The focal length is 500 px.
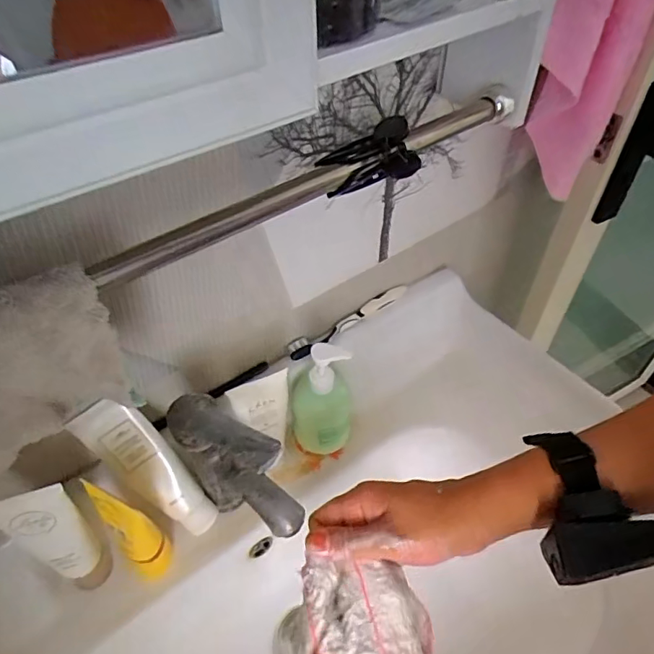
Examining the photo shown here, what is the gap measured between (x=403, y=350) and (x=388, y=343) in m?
0.021

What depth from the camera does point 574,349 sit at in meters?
1.245

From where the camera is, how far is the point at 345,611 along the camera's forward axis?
0.326 metres

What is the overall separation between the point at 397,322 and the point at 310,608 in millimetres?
380

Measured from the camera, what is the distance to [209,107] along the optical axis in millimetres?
235

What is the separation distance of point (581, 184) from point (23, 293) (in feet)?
2.034

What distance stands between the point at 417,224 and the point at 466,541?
1.286 ft

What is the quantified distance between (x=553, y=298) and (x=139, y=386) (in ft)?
1.953

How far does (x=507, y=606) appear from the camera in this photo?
0.479m

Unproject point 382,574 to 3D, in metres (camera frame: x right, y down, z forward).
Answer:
(0.037, 0.167, 0.340)

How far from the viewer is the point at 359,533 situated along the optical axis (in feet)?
1.116

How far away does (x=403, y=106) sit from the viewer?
0.486 metres

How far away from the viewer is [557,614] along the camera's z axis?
46.3 cm

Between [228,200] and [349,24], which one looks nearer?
[349,24]

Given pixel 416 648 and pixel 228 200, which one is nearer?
pixel 416 648

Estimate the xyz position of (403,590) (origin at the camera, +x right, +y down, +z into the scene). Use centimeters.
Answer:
(5.3, 18.1, 34.5)

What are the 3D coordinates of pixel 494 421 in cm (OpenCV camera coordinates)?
(20.2, 11.3, 60.4)

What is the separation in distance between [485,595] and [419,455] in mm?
156

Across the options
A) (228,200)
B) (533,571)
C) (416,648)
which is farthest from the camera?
(533,571)

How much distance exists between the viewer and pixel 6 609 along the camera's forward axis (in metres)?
0.444

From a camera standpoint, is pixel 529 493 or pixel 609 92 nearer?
pixel 529 493

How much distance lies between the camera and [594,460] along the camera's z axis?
1.086 feet

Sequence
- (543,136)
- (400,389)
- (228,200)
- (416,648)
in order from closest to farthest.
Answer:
(416,648), (228,200), (543,136), (400,389)
